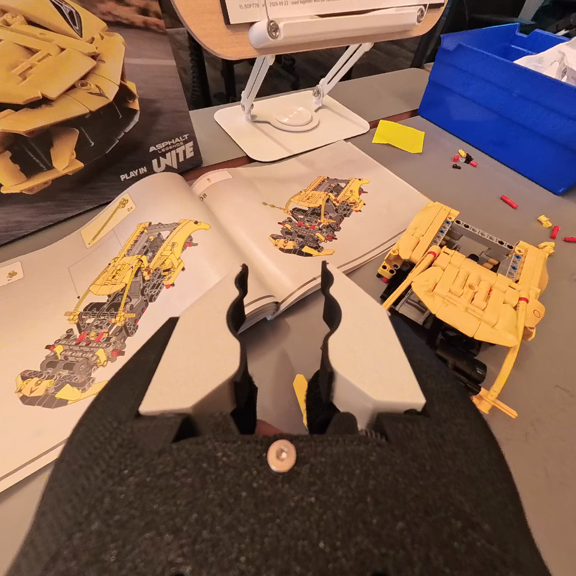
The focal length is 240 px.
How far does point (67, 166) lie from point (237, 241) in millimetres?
178

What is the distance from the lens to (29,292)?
21.4 centimetres

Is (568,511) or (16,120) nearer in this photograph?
(568,511)

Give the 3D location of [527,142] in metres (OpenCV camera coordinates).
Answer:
(0.333, -0.202, 0.336)

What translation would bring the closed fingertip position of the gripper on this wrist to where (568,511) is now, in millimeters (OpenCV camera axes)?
(184, 161, 6)

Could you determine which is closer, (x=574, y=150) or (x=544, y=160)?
(x=574, y=150)

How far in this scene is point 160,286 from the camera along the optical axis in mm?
196

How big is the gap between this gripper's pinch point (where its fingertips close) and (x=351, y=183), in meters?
0.230

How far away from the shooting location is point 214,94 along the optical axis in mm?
1765

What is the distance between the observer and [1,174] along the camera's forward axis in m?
0.207

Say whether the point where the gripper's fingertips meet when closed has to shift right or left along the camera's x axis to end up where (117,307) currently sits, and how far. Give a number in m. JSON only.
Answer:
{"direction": "left", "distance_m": 0.142}

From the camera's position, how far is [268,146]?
356mm

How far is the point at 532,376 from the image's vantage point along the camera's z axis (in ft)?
0.667

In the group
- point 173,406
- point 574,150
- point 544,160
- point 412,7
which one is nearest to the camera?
point 173,406

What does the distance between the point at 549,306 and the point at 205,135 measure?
47.8 cm

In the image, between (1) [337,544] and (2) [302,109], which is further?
(2) [302,109]

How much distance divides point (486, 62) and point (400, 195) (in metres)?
0.224

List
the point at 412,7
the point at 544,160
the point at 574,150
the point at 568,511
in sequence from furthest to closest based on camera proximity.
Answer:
the point at 544,160 → the point at 574,150 → the point at 412,7 → the point at 568,511

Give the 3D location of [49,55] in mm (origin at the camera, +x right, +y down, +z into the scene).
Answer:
(-183, -178, 186)

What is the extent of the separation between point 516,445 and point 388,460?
0.210 meters

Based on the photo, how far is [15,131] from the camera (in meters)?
0.198

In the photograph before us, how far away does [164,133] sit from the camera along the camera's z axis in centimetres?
27.0

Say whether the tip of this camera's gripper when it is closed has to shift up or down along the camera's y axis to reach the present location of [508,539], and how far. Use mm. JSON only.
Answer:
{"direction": "down", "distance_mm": 59}

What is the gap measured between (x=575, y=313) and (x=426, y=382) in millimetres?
298

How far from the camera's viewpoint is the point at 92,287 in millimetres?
214

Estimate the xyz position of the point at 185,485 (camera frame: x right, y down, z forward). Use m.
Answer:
(-0.019, 0.037, 0.045)

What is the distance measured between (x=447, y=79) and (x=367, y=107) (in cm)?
12.4
